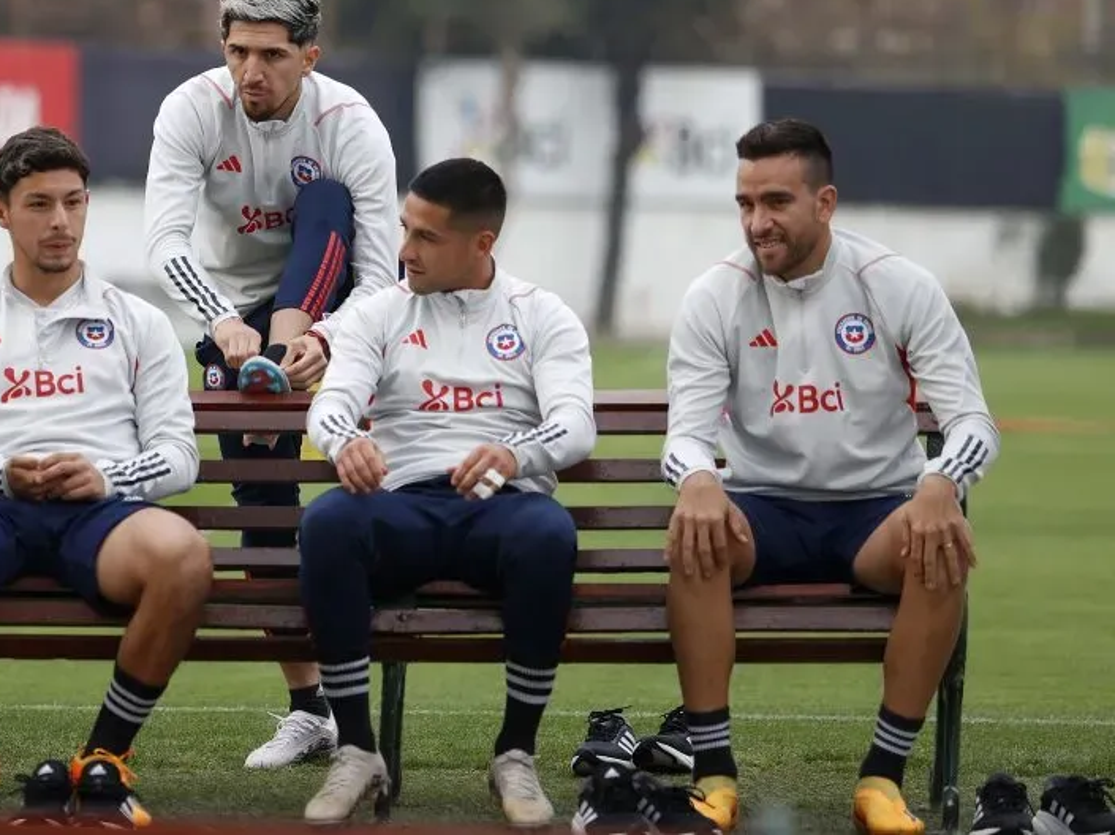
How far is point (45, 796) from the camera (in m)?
9.406
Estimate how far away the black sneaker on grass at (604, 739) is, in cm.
1109.4
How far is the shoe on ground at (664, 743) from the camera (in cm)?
1110.9
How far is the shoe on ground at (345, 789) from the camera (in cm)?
977.3
